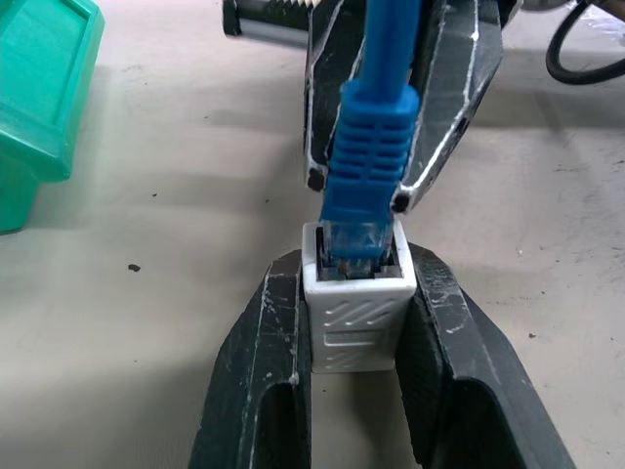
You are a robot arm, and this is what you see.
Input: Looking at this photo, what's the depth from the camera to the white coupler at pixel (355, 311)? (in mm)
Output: around 73 mm
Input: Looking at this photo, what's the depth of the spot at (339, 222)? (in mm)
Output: around 66 mm
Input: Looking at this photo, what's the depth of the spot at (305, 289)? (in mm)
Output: around 71 mm
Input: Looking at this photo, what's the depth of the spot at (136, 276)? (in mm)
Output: around 105 mm
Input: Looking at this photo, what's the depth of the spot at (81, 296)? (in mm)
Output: around 101 mm
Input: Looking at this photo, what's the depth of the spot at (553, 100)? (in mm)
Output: around 160 mm
